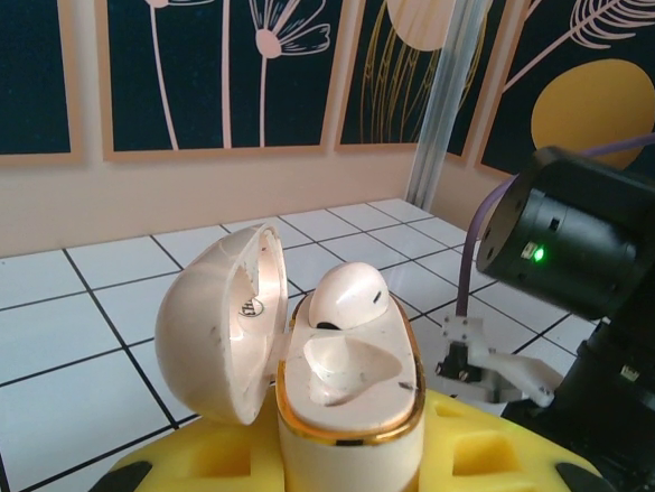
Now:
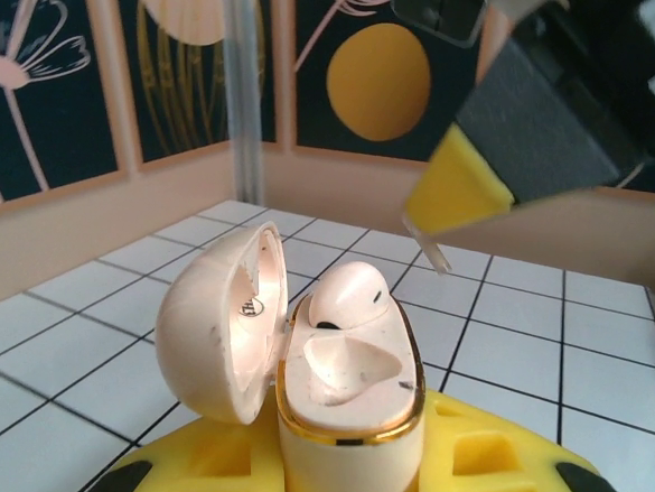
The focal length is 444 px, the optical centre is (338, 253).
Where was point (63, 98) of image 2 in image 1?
[299, 73]
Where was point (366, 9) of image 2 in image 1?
[601, 42]
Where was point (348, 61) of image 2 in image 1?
[563, 91]
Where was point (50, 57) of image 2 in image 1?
[302, 38]
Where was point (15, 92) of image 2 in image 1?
[268, 61]
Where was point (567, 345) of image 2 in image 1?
out of view
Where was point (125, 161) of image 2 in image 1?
[327, 139]
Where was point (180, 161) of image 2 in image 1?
[370, 151]
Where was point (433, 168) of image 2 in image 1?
out of view
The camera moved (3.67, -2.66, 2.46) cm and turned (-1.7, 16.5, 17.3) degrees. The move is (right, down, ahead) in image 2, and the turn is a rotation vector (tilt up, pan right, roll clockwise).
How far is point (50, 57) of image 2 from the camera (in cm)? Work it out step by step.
In image 1: (302, 38)
Lens distortion: small
Without the rotation = (302, 38) rotated by (1.7, -16.5, -17.3) degrees = (93, 44)
Disparity in x = 93 - 50 = 43 px
Pixels from centre = 93 - 338 = -245 px
Depth = (focal length * move right - pixels from centre * move ahead) / disparity = (444 * 3.67 - (-245) * 2.46) / 43 = (1629.48 - (-602.7)) / 43 = 2232.18 / 43 = 51.9 cm
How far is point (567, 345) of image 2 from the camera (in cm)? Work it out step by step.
In image 1: out of view, so can't triangulate
Depth by eye ~ 47.0 cm
